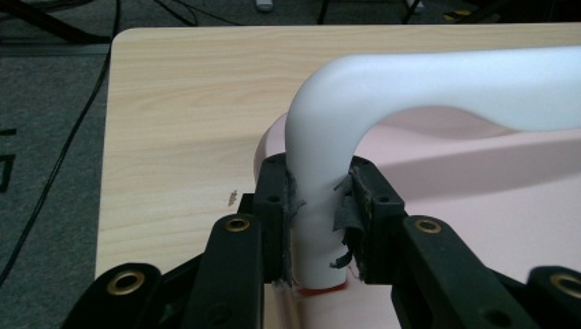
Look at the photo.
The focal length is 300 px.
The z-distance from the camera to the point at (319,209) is 9.7 centimeters.
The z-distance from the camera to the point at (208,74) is 32.7 centimeters.
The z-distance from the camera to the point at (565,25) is 47.3 centimeters.
